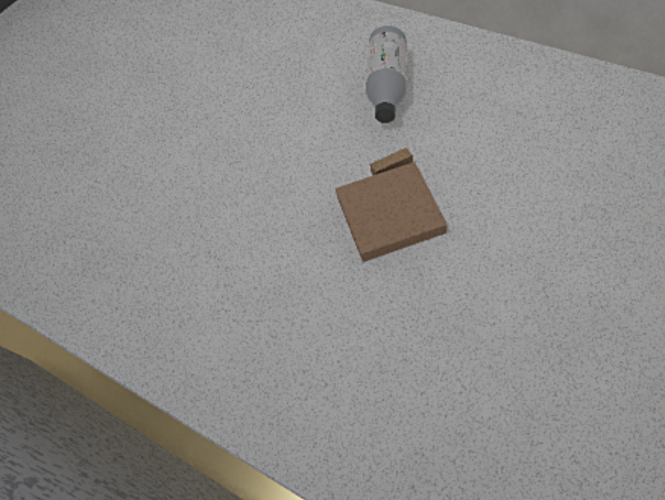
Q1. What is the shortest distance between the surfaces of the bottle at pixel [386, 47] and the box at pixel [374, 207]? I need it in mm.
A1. 83mm

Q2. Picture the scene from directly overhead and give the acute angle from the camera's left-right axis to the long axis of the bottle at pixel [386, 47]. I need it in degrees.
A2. 86°

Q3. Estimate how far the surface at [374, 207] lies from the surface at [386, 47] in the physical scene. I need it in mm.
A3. 265mm

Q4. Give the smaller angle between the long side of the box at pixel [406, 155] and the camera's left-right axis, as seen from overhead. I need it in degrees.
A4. 25°

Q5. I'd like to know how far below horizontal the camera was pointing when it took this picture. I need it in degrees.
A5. 60°

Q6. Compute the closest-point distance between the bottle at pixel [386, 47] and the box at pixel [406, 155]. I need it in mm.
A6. 53mm

